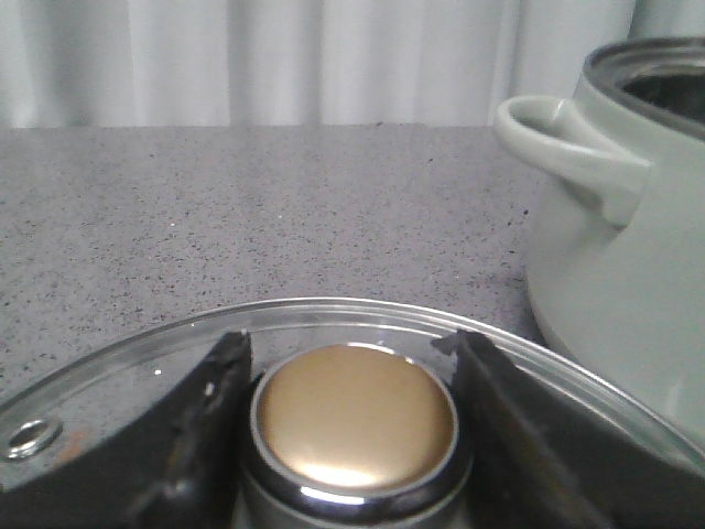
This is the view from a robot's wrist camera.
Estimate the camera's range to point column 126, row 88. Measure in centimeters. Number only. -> 53.7
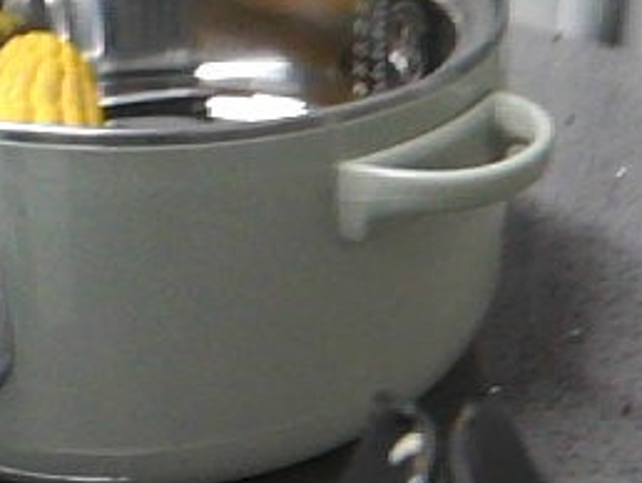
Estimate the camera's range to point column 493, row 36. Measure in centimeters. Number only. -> 38.1
